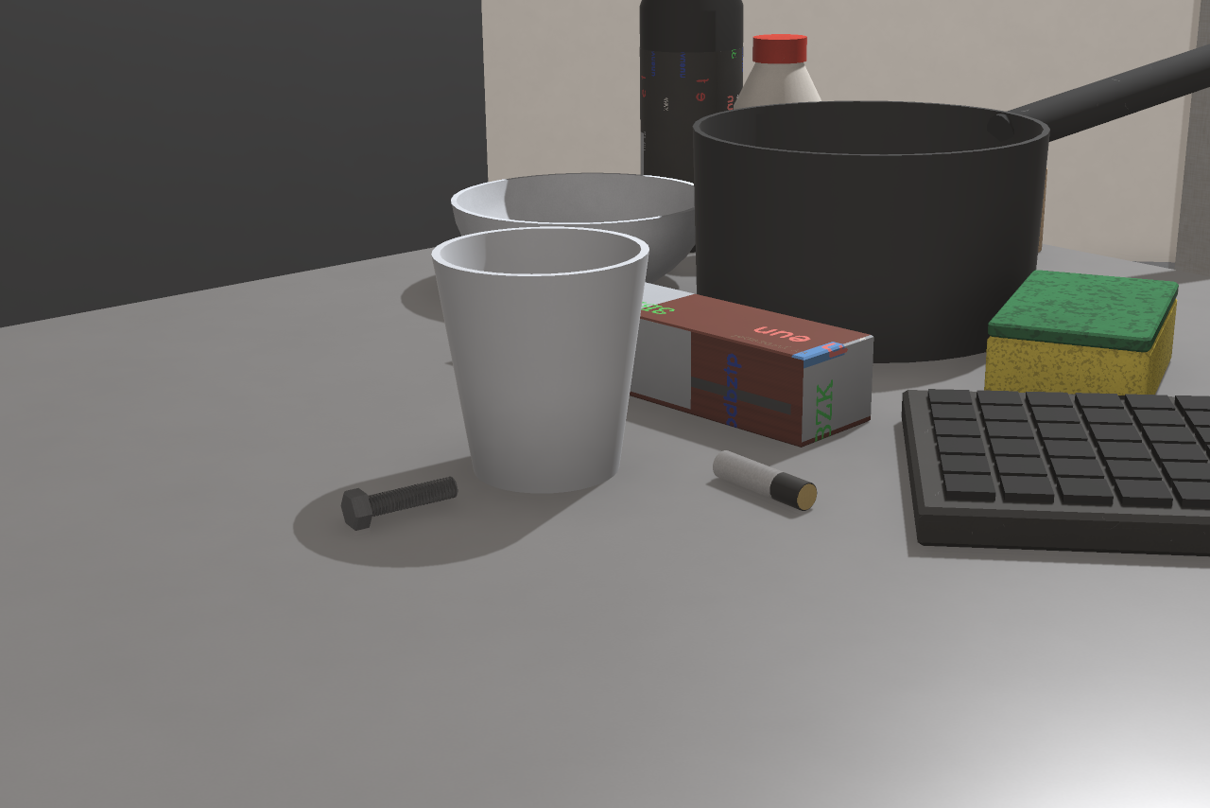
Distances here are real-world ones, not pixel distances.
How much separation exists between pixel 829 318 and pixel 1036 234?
0.114 metres

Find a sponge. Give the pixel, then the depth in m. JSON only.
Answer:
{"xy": [1082, 335], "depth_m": 0.654}

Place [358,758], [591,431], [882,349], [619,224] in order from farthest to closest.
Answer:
[619,224]
[882,349]
[591,431]
[358,758]

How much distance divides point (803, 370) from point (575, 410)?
0.322 feet

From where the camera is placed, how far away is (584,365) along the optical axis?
0.575 m

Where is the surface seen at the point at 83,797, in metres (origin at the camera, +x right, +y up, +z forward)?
(-0.129, -0.097, 0.405)

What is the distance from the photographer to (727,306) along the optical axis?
0.698 m

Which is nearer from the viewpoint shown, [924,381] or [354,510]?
[354,510]

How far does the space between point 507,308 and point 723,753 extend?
0.655 ft

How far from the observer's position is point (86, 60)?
115.9cm

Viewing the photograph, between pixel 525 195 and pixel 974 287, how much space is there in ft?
0.951

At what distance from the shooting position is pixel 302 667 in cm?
46.8

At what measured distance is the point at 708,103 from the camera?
92.8 cm

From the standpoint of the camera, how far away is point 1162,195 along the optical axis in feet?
13.976

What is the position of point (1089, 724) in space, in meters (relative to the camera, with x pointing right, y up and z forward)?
(0.128, -0.085, 0.431)

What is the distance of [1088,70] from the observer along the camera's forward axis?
419.6 centimetres

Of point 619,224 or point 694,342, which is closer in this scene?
point 694,342

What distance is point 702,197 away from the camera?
0.778 meters

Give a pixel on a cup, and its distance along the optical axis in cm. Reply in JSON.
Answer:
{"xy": [543, 350], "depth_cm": 56.9}
